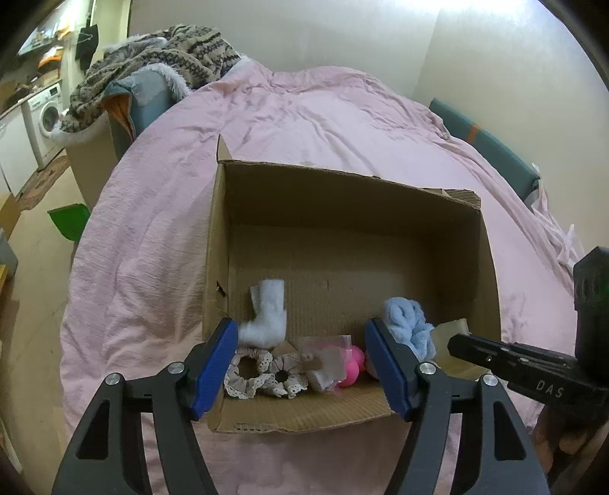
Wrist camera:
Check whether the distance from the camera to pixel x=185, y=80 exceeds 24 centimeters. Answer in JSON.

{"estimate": true}

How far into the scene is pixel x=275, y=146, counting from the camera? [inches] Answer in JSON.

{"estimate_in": 19.6}

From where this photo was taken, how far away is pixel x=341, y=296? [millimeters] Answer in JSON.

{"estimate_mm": 253}

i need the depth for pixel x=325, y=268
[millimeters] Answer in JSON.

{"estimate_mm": 259}

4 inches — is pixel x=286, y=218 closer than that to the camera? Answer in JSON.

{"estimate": false}

